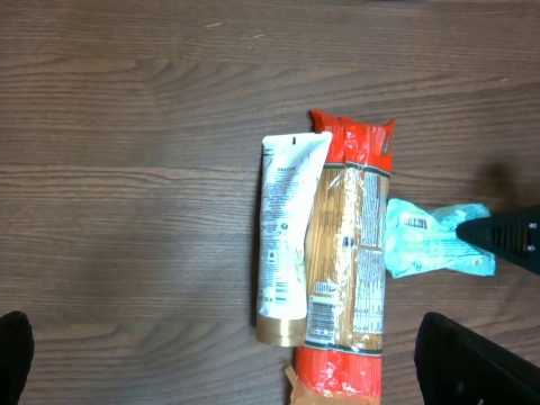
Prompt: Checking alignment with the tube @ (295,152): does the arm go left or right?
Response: right

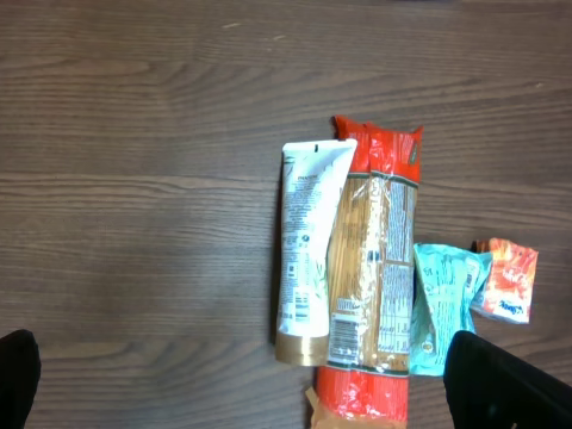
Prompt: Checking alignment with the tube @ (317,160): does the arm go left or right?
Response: right

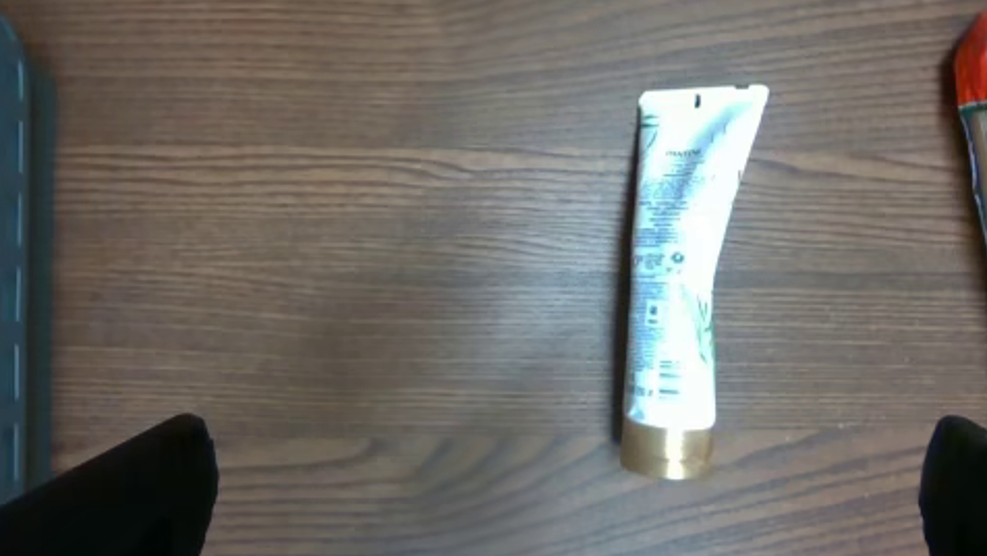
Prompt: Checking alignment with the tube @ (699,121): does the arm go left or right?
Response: right

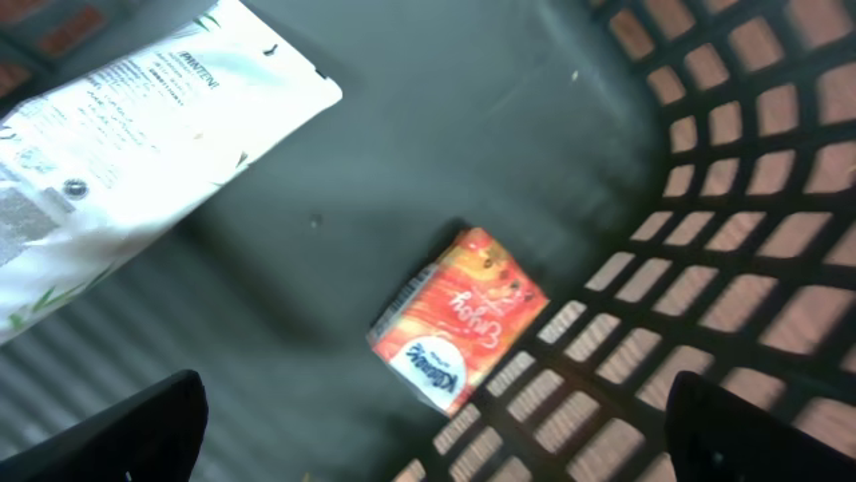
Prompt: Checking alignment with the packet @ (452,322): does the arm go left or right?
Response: right

